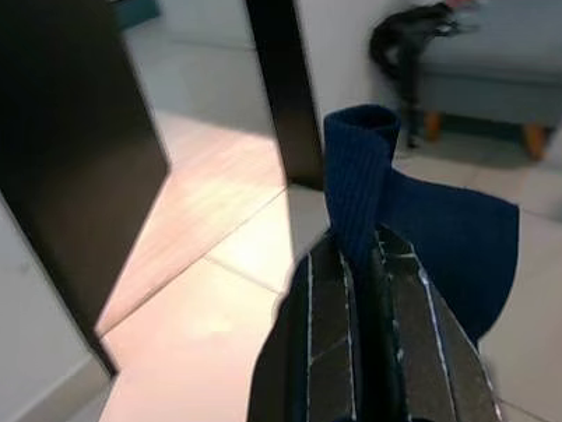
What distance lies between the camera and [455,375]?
7.1 cm

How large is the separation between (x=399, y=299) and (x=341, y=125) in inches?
1.39

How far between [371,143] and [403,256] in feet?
0.071

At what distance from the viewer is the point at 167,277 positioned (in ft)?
4.537

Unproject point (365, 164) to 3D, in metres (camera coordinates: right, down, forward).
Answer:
(0.015, -0.008, 0.098)

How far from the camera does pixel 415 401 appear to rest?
0.068 meters

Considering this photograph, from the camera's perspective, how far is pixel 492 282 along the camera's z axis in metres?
0.120

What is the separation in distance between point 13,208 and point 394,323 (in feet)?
3.306

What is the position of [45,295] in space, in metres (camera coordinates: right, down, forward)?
(-0.412, 0.146, 1.029)

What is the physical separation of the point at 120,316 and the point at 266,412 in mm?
1306

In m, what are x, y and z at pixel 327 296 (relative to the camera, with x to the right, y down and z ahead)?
(0.007, 0.012, 0.081)

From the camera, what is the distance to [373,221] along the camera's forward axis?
0.095 m

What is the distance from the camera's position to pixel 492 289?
122mm

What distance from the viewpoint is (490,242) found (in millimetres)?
115

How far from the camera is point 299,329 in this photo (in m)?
0.077

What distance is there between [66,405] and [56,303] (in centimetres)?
20.4

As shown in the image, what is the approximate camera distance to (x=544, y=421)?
92.3cm
